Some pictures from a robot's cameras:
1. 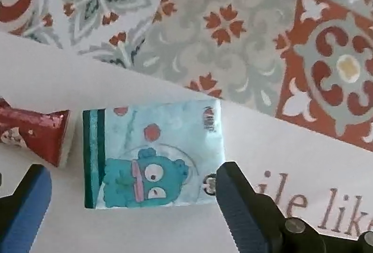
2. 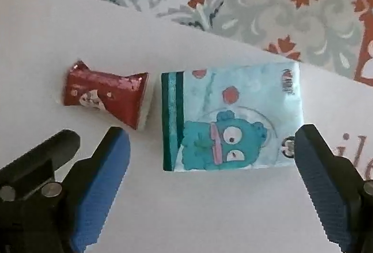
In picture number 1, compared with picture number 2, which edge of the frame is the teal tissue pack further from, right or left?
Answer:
Right.
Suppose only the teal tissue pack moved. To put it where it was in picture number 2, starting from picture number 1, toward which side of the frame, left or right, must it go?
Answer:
Right.
